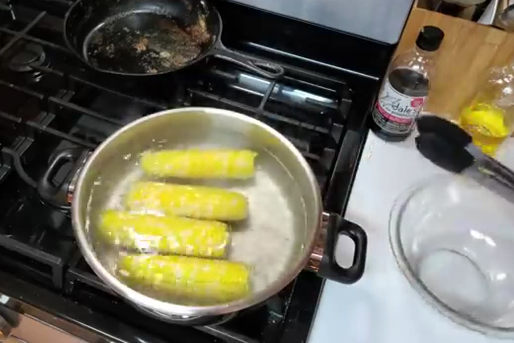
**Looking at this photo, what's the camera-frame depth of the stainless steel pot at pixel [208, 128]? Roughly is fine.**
Approx. 127 cm.

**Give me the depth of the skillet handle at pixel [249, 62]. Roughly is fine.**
Approx. 135 cm.

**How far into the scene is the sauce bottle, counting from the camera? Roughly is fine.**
Approx. 134 cm.

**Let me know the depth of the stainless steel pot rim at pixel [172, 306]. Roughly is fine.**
Approx. 104 cm.

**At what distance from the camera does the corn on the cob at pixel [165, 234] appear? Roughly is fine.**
Approx. 115 cm.

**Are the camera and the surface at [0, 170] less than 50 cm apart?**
Nope.

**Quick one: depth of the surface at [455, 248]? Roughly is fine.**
Approx. 132 cm.

